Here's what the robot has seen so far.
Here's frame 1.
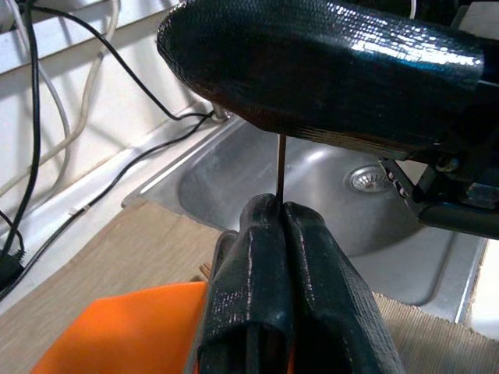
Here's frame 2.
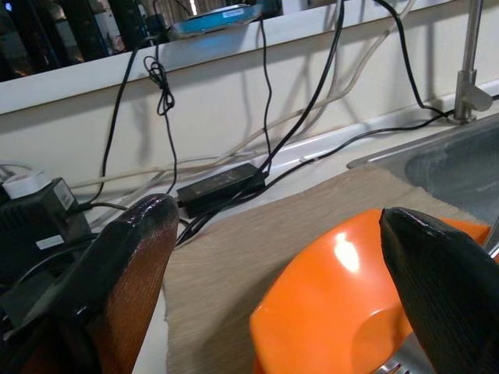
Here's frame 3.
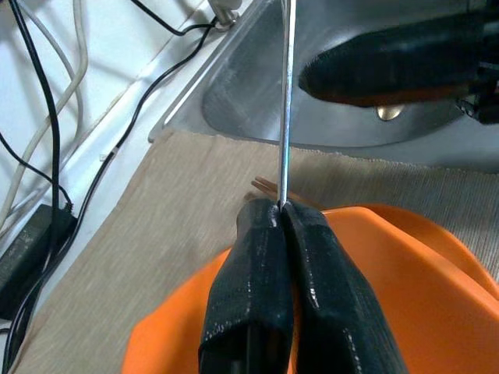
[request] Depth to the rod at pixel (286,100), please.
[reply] 13.0 cm.
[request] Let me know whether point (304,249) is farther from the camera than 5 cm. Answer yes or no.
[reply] Yes.
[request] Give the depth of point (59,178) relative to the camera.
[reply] 42.9 cm.
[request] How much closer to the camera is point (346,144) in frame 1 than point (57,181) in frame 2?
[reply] 35.3 cm.
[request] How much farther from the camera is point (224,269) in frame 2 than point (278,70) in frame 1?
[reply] 28.8 cm.
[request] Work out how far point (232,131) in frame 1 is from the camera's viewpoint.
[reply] 56.8 cm.
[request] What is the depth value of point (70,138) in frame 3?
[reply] 43.4 cm.
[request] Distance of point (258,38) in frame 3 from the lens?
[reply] 52.3 cm.
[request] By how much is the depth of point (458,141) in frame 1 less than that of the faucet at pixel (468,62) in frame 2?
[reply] 46.8 cm.
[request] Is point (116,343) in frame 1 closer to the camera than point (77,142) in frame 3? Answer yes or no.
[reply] Yes.
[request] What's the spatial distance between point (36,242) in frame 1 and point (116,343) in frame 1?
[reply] 29.7 cm.
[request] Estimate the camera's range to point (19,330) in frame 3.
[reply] 32.9 cm.
